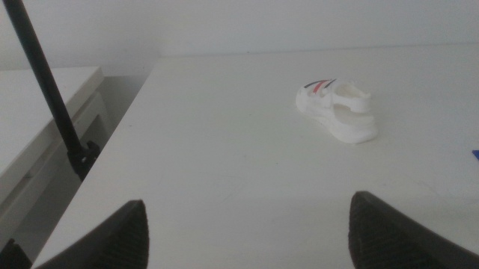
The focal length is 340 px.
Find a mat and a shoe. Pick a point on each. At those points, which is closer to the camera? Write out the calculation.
Mat: pixel (475, 154), depth: about 35.3 cm
Shoe: pixel (337, 111), depth: about 41.0 cm
Compare the depths: 35.3 < 41.0
Closer to the camera: mat
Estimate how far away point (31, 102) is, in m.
0.517
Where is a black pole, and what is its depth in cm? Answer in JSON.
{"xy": [49, 90], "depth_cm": 43.6}
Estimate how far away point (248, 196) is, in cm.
33.1
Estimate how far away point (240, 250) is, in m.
0.280
